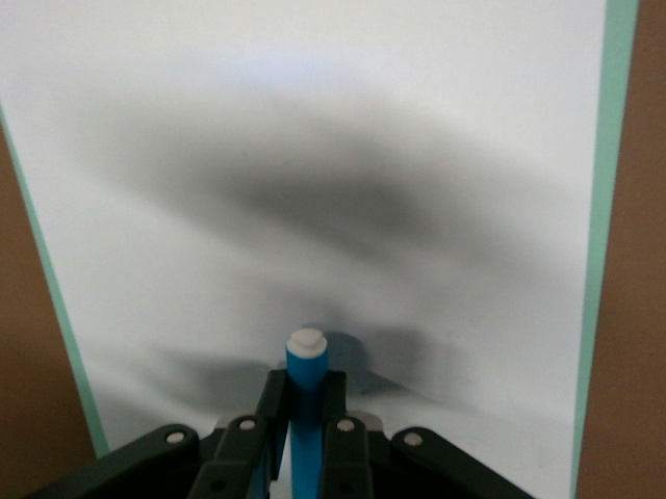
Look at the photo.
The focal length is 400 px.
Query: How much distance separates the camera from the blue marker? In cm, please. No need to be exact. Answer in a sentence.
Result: Its depth is about 15 centimeters.
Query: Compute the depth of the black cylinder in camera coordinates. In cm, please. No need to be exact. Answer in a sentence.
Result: There isn't a black cylinder in this view.
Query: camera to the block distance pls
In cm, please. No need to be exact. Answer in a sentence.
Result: I can't see the block here.
